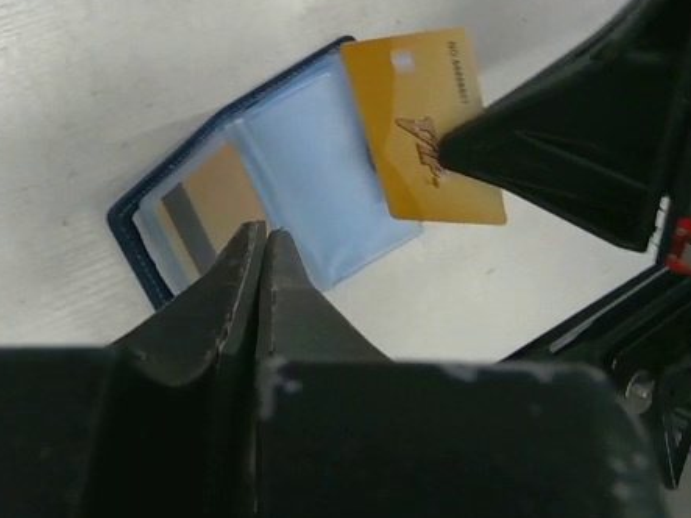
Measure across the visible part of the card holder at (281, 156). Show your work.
Real size ≈ 9.8 cm
Edges: (217, 114), (321, 287)
Size in the image = √((321 − 217)² + (287 − 114)²) = 202 px
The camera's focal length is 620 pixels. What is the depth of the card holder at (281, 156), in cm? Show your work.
Depth = focal length × real size / size in the image = 620 × 9.8 / 202 = 30.1 cm
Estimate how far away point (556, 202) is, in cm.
21.4
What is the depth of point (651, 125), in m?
0.180
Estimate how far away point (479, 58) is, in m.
0.330
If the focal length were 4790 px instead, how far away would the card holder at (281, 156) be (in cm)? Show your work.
Depth = focal length × real size / size in the image = 4790 × 9.8 / 202 = 232.4 cm
